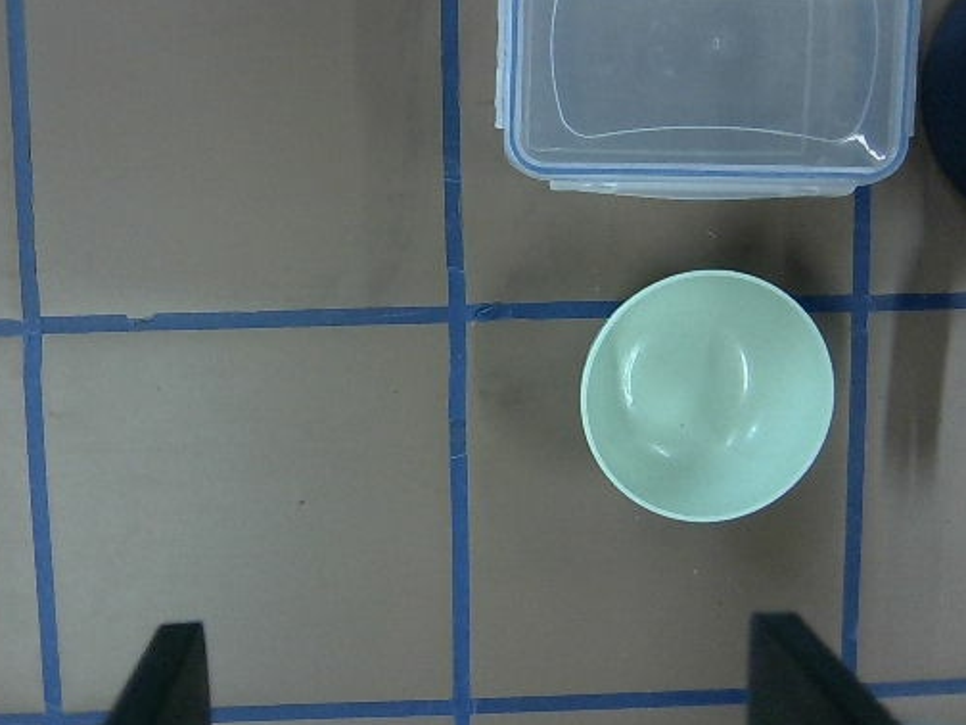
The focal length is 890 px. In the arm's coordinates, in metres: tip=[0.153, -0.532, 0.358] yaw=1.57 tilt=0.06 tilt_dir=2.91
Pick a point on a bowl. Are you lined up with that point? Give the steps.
Bowl: at (706, 378)
Going straight down, the gripper lands at: (421, 395)
Gap right in the picture: about 0.167 m
Gap up in the picture: about 0.007 m
Picture right, in the arm's axes = (cos(yaw), sin(yaw)) = (cos(1.57), sin(1.57)) = (0.001, 1.000)
Picture up, in the arm's axes = (-sin(yaw), cos(yaw)) = (-1.000, 0.001)
Move = gap right * picture right + gap up * picture up = 0.167 * (0.001, 1.000) + 0.007 * (-1.000, 0.001) = (-0.007, 0.167) m
Target = tip + move = (0.153, -0.532) + (-0.007, 0.167) = (0.146, -0.365) m
Distance to move = sqrt((-0.007)^2 + 0.167^2) = 0.167 m
Lined up (within 0.02 m)? 0.167 >= 0.02, so no
